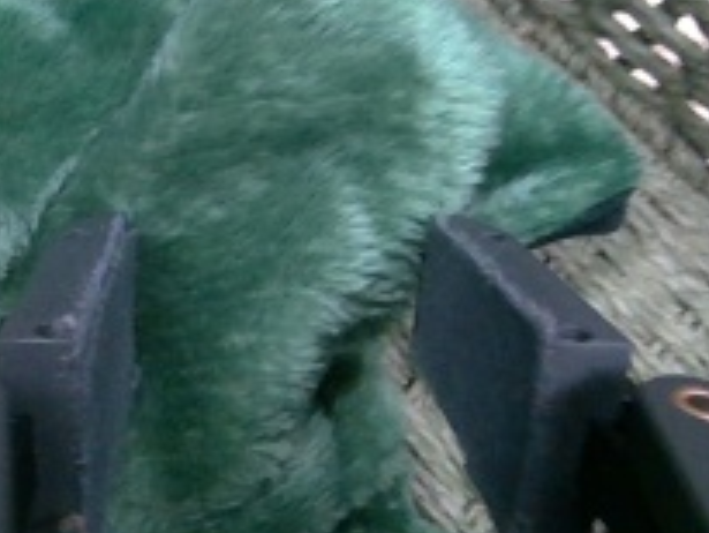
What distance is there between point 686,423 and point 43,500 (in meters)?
0.057

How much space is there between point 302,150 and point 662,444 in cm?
6.0

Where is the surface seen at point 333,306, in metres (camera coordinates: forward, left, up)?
(0.094, 0.003, -0.005)

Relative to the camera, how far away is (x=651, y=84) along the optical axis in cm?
16.9

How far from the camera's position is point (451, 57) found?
0.095 meters

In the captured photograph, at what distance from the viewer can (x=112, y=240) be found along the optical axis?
0.276ft

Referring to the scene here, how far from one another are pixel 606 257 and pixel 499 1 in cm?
6.2

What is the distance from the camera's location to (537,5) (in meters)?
0.173

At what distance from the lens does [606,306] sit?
17.2 centimetres

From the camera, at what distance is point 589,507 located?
7.9 centimetres

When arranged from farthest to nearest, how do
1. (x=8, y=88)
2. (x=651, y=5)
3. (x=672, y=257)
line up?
(x=672, y=257) > (x=651, y=5) > (x=8, y=88)

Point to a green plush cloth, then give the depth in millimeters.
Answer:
(240,157), 106 millimeters

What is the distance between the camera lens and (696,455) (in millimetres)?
66

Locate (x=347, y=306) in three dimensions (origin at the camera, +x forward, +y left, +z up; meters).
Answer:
(0.092, 0.001, -0.005)

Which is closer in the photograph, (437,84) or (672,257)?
(437,84)

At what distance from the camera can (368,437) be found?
0.104 m

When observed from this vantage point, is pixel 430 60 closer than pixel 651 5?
Yes
